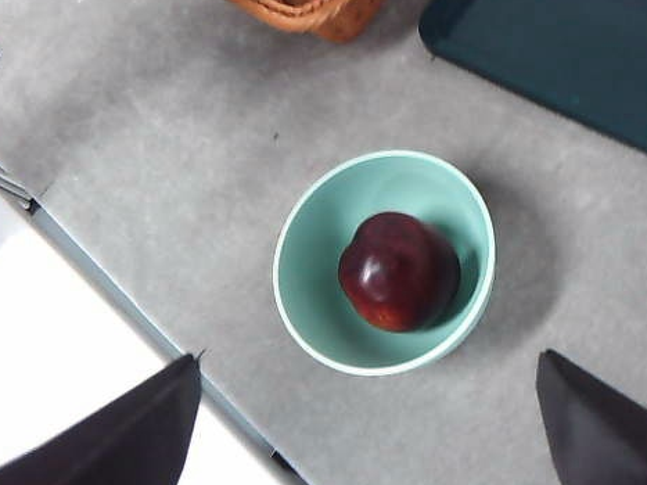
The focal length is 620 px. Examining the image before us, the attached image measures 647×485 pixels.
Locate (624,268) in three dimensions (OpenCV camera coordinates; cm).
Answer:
(15.4, 1.3, 31.3)

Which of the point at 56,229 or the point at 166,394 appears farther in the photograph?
the point at 56,229

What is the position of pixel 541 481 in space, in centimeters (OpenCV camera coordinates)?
(10.4, 11.4, 29.7)

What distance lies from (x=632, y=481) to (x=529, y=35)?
348mm

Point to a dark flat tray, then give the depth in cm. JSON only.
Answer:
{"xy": [635, 29], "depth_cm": 35.0}

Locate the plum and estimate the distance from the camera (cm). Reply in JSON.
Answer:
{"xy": [396, 270], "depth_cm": 30.5}

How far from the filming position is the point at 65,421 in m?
0.429

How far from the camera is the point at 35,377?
454 millimetres

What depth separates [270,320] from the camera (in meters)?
0.393

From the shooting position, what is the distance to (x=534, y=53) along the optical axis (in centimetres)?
37.4

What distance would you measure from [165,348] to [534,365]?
0.782ft

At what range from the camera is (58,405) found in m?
0.436

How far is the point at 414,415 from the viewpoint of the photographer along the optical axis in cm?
33.5

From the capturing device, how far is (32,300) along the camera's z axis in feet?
1.580

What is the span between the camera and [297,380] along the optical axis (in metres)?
0.372

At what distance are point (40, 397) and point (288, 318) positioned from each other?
221mm

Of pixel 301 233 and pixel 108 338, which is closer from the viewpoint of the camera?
pixel 301 233

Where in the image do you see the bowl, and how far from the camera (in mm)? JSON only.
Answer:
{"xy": [309, 294], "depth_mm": 350}

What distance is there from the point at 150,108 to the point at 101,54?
0.309 ft

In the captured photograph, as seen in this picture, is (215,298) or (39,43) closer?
(215,298)
